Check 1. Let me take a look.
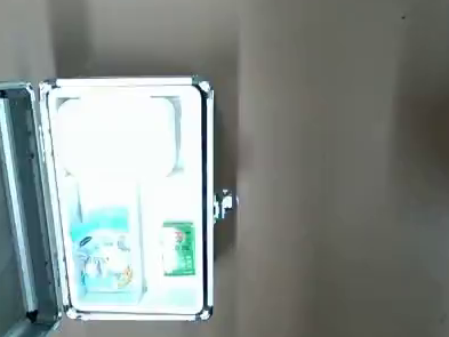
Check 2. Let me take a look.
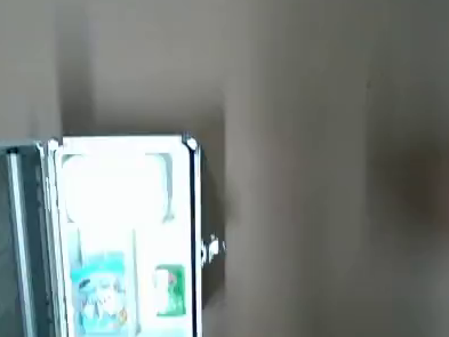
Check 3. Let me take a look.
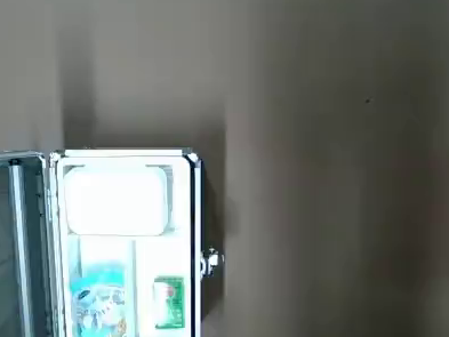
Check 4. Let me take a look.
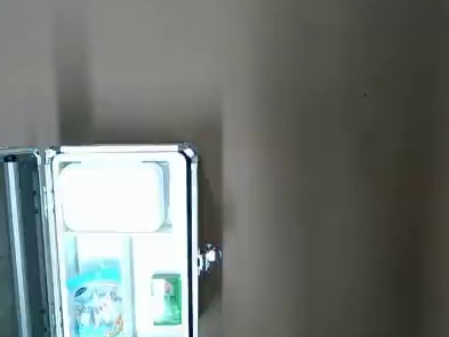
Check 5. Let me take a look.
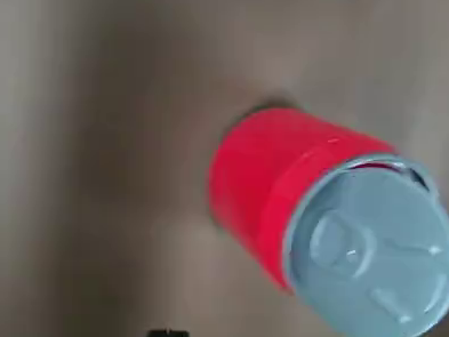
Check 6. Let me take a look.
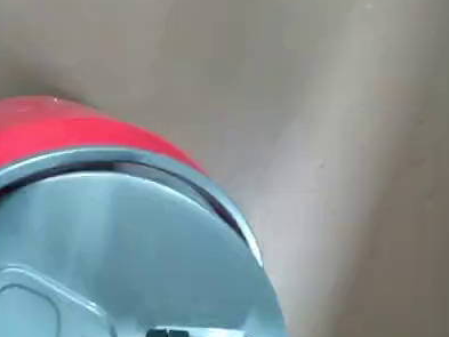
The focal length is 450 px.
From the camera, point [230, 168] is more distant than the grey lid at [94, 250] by twenty-eight centimetres.
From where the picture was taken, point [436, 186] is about fifty-eight centimetres away.
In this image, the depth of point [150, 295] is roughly sixteen centimetres.
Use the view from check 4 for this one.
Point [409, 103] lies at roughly fifty-nine centimetres from the camera.
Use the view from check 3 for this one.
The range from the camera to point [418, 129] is sixty centimetres.
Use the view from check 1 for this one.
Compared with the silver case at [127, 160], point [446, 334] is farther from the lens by nineteen centimetres.
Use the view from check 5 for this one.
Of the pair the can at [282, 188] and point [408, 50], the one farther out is point [408, 50].
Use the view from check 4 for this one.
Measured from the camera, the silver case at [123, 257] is fifty centimetres away.
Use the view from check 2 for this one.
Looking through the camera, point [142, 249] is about fifty-one centimetres away.
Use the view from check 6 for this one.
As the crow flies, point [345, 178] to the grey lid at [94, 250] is forty centimetres.
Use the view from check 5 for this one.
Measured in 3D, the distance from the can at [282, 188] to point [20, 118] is twenty-nine centimetres.
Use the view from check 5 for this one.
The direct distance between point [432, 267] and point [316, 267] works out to ten centimetres.
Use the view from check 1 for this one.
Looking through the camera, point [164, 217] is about forty-seven centimetres away.
